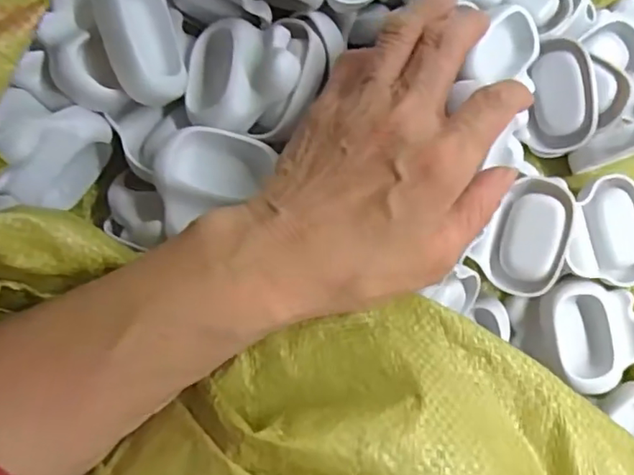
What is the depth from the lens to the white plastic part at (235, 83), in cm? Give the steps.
Opposite edges: (187, 75), (299, 75)
True size parallel to the image plane ≈ 5.5 cm
Size in pixels = 299 - 187 = 112 px
Focal length ≈ 580 px
Distance = focal length × true size / size in pixels = 580 × 5.5 / 112 = 28.5 cm
